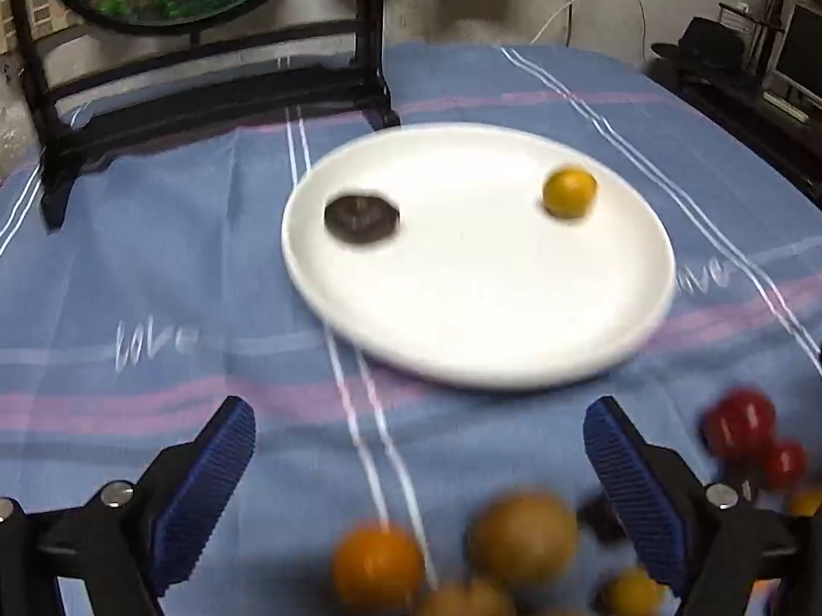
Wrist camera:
### In image coordinates, is the dark brown fruit seen at (362, 217) located right or left of the yellow fruit seen at (570, 190)?
Left.

### Is the dark brown fruit seen at (362, 217) too wide for fingers limited to a 8 cm opening? Answer yes or no.
No.

### From the white oval plate seen at (493, 324), in which camera directions and by how much does the yellow fruit seen at (570, 190) lie? Left/right, up/down, forward/back please. In centimetres, please.
Right: 6.6 cm; up: 8.9 cm; forward: 5.6 cm.

### Relative to the photo, should the white oval plate seen at (493, 324) be pushed down or up so it arrives at the dark brown fruit seen at (362, 217)?
Up.

